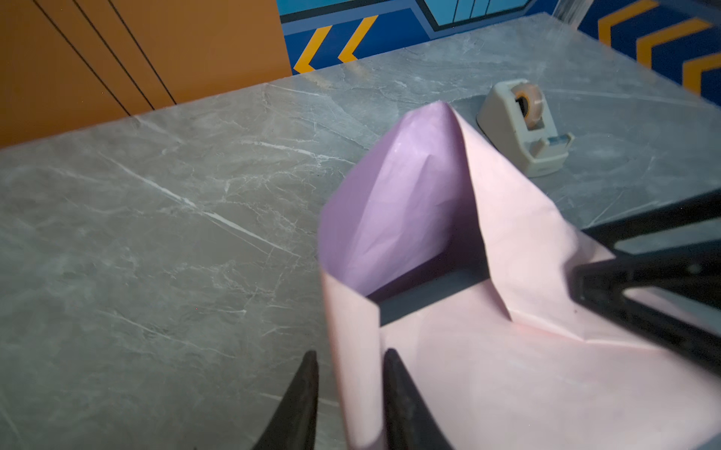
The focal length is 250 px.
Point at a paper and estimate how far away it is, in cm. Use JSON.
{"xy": [544, 377], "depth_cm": 9.3}
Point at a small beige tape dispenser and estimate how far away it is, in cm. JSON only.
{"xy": [514, 119], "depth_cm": 30.1}
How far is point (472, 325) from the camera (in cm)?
10.4
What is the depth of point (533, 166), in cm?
29.0
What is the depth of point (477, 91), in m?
0.40
